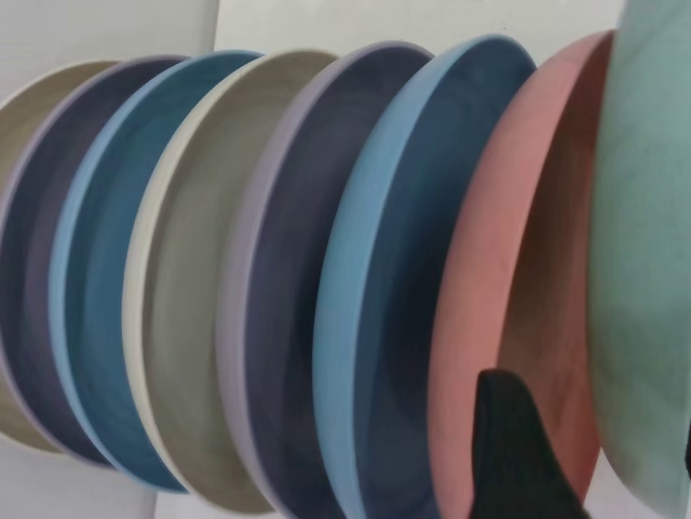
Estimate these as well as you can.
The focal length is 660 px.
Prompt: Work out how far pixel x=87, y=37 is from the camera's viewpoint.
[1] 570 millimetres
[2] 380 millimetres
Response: 2

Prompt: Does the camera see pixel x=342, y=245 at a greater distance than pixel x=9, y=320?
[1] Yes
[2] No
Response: 2

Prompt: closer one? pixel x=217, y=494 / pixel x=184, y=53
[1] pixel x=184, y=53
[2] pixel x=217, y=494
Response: 2

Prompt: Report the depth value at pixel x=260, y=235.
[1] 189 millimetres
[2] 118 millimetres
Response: 1

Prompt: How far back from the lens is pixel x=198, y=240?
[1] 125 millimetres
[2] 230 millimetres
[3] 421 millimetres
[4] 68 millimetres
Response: 2

